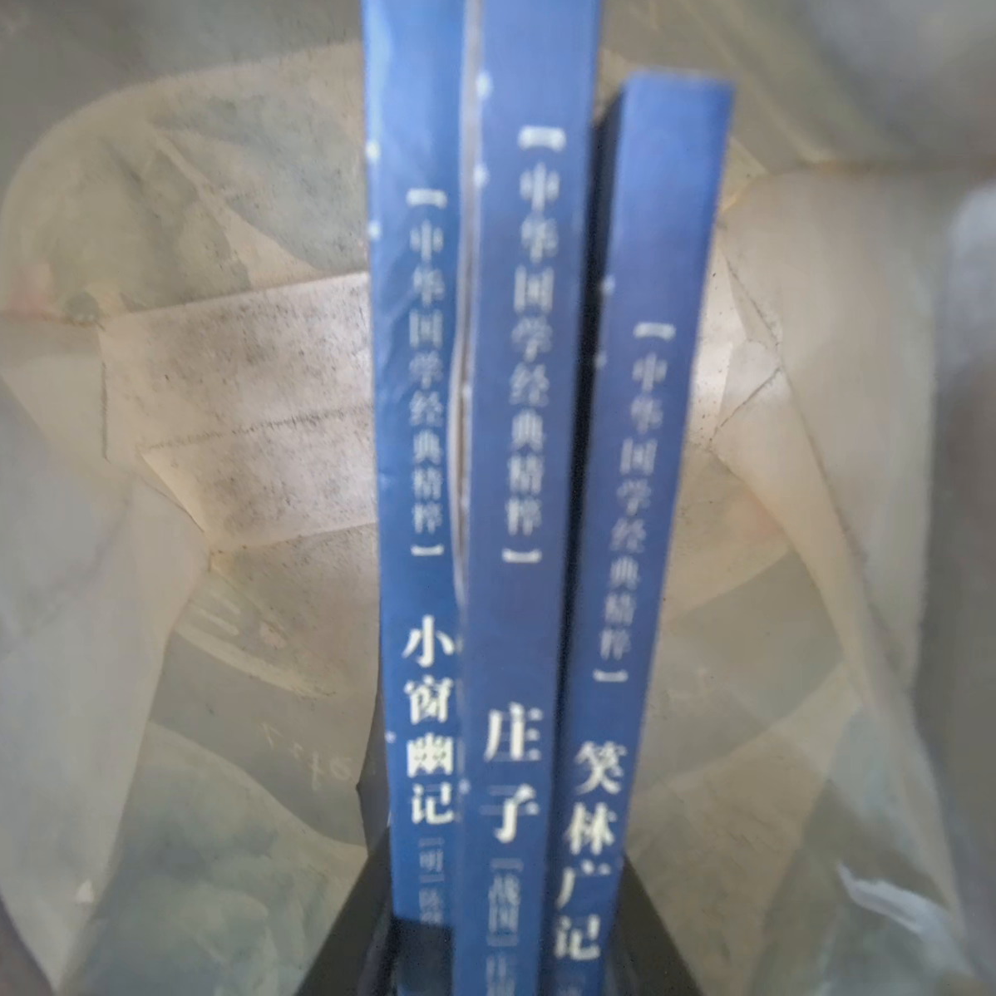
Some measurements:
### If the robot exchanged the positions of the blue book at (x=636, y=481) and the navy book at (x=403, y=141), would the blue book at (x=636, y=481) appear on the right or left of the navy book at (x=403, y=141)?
left

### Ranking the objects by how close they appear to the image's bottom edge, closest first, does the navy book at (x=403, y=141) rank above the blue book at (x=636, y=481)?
no

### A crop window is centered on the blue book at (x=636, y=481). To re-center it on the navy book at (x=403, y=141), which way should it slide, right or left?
left

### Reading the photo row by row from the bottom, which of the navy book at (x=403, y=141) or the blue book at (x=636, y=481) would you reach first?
the blue book

